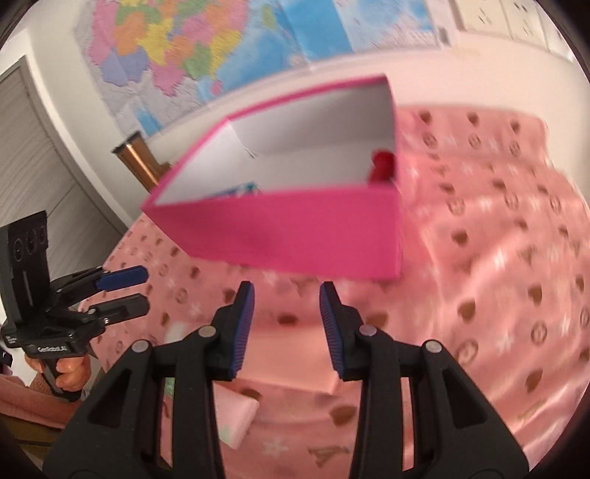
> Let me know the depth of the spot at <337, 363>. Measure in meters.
approx. 0.073 meters
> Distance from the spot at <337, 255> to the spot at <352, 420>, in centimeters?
approx. 12.9 centimeters
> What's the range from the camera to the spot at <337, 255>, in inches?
approx. 6.8 inches
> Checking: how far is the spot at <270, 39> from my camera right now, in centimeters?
approx. 27.1 centimeters
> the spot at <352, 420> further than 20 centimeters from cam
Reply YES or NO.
NO
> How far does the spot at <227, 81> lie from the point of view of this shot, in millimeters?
approx. 360 millimeters
